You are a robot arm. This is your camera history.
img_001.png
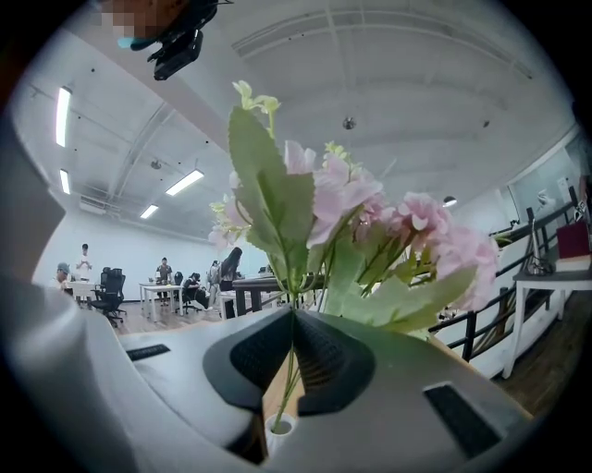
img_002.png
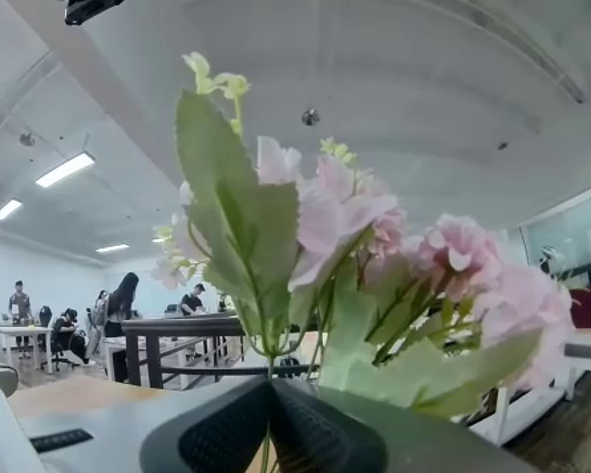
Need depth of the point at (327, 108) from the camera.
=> ~252 centimeters.
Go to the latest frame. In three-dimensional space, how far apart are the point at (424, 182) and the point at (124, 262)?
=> ~798 centimeters.
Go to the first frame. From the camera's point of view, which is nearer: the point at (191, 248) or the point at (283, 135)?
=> The point at (283, 135).
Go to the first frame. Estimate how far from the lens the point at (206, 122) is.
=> ~77 centimeters.
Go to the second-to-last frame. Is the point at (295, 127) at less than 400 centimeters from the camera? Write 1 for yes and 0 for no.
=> 1
